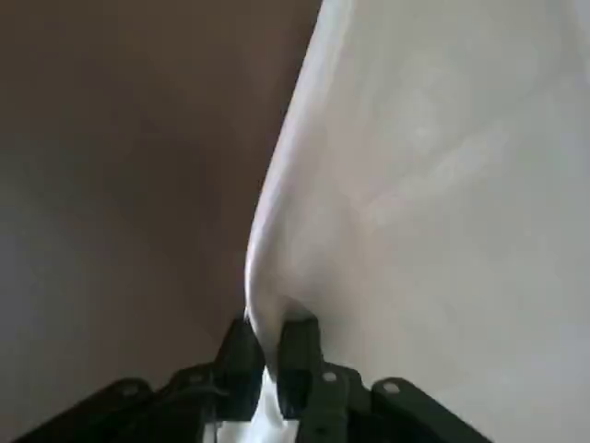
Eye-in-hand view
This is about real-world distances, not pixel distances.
* **est. distance point <504, 292> to point <236, 375>:** 12.9cm
* **est. distance point <116, 154> to point <345, 137>:** 9.0cm
* **est. distance point <97, 316> to point <567, 260>:** 21.4cm
* **point <504, 292> depth (from camera):** 16.5cm
* **point <97, 316> distance to camera:** 15.9cm
* **camera depth of point <236, 375>:** 10.6cm
* **point <116, 154>-point <121, 330> closer to camera:** Point <116, 154>
* **point <345, 137> depth estimate:** 14.2cm
